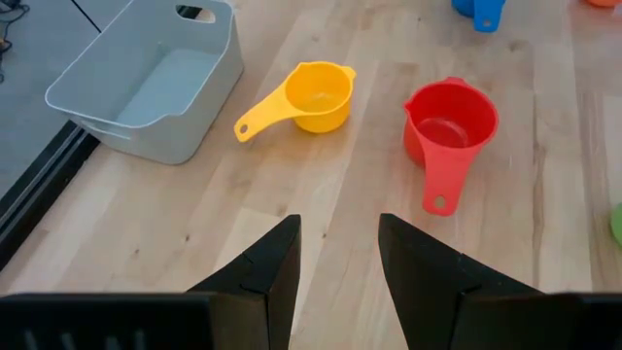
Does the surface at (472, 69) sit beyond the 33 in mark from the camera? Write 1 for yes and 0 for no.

0

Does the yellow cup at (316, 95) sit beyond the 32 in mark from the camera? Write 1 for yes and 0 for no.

0

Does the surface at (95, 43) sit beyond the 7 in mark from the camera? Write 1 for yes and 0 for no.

1

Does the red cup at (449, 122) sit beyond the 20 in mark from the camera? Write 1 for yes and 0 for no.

0

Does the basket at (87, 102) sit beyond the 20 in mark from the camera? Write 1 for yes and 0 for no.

0

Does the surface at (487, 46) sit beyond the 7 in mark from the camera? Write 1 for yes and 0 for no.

1

